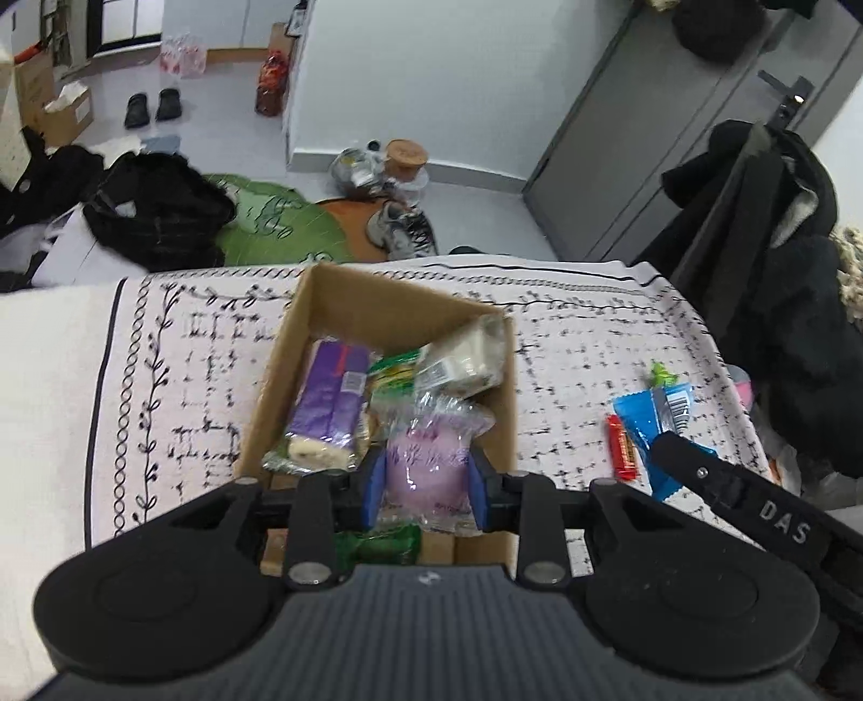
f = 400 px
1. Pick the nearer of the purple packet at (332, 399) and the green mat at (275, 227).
The purple packet
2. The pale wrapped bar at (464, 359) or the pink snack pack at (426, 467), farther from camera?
The pale wrapped bar
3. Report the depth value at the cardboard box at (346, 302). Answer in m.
0.29 metres
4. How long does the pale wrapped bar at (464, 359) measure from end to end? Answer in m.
0.07 metres
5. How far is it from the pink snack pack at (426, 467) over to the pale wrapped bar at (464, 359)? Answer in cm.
13 centimetres
